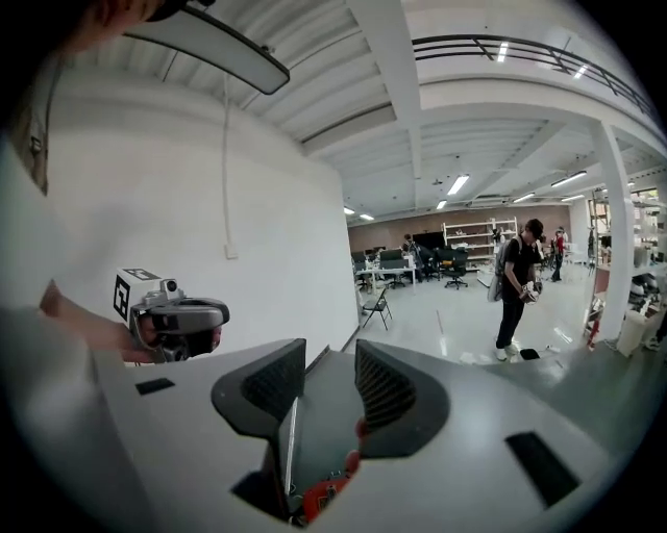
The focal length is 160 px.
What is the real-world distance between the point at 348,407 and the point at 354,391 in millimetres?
173

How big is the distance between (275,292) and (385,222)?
4.784 m

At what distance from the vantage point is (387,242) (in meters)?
5.197

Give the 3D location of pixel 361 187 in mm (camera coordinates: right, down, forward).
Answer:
(643, -1775, 3413)

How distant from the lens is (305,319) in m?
1.555

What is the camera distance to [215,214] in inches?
33.47

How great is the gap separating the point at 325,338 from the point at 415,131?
2.611m

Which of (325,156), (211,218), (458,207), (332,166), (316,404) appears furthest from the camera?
(458,207)

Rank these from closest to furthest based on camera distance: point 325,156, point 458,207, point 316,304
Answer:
point 316,304 → point 325,156 → point 458,207

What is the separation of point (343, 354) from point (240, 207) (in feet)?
6.045

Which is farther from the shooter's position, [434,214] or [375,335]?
[434,214]

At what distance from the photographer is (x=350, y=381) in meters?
1.308

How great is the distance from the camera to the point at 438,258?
4.982 m

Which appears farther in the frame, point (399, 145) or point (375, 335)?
point (375, 335)

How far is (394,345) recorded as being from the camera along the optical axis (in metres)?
2.170

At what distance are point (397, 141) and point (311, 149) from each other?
3.956 feet

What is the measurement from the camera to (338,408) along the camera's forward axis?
1017 millimetres

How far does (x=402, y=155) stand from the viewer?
2.114 metres

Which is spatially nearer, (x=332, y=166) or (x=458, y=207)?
(x=332, y=166)

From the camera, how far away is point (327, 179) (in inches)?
86.28

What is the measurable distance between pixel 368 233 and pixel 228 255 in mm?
4869

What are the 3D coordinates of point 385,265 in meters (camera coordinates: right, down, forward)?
(1.463, 0.044, 4.331)

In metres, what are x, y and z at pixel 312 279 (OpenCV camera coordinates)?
(-0.232, 0.166, 1.707)
